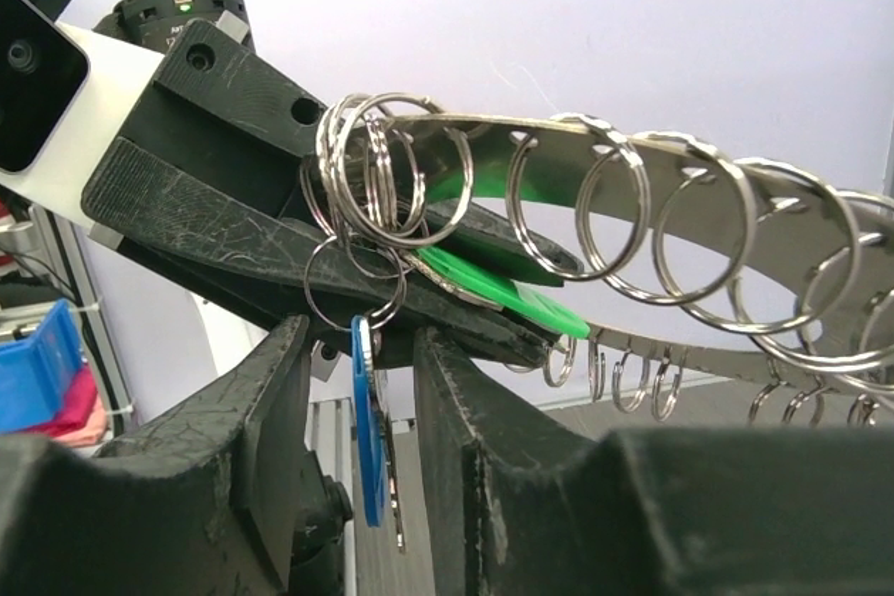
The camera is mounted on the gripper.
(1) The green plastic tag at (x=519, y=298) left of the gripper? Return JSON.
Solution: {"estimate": false}
